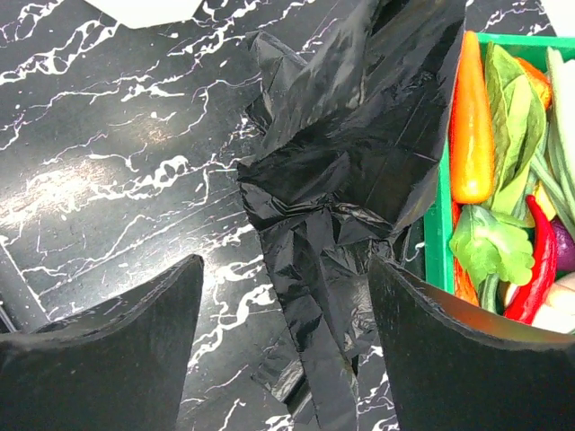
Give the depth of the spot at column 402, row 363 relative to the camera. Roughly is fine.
In camera coordinates, the spot at column 402, row 363 has a depth of 0.11 m.
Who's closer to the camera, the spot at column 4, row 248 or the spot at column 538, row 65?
For the spot at column 4, row 248 versus the spot at column 538, row 65, closer to the camera is the spot at column 4, row 248.
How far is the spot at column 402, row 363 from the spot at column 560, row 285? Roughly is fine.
Between the spot at column 402, row 363 and the spot at column 560, row 285, the distance is 0.39 m.
